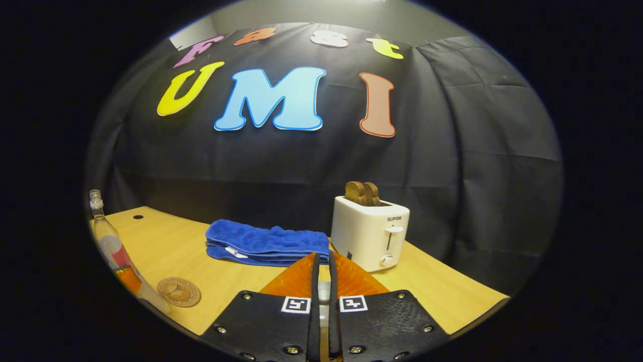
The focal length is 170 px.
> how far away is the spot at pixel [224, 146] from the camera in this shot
About 42.3 cm.
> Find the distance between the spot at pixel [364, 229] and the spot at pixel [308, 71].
About 61.1 cm.
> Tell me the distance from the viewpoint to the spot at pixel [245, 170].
About 44.7 cm.
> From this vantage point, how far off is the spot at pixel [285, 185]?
About 47.9 cm.
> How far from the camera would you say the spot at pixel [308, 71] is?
About 45.4 cm.
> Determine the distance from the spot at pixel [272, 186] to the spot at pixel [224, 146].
About 21.4 cm.
